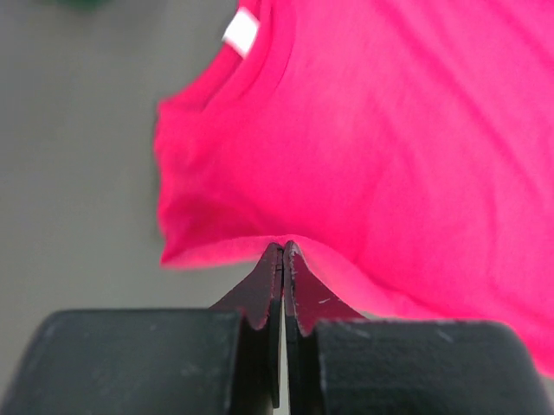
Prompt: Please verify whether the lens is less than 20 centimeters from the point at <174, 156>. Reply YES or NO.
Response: NO

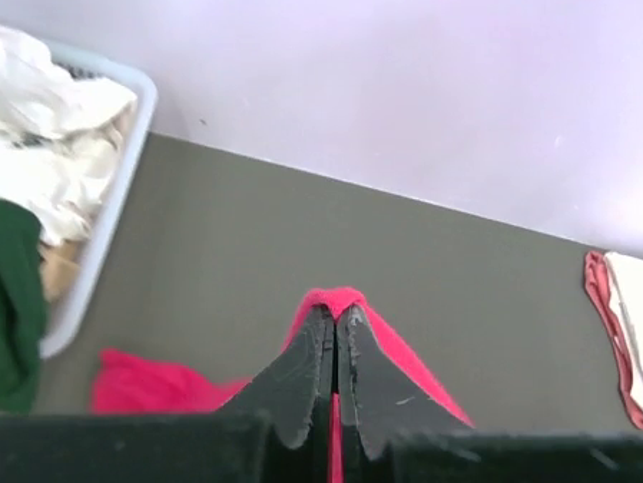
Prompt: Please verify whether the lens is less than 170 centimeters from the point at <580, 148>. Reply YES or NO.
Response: YES

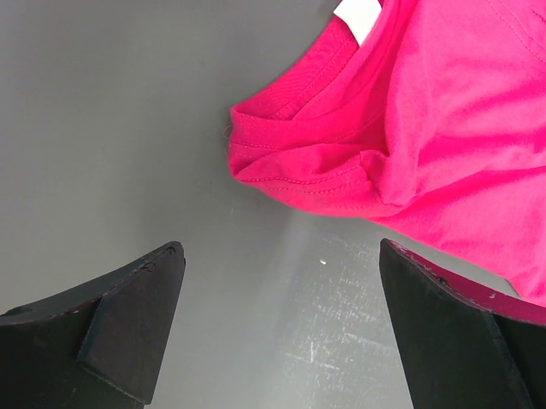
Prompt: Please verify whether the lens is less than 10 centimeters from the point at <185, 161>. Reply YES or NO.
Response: NO

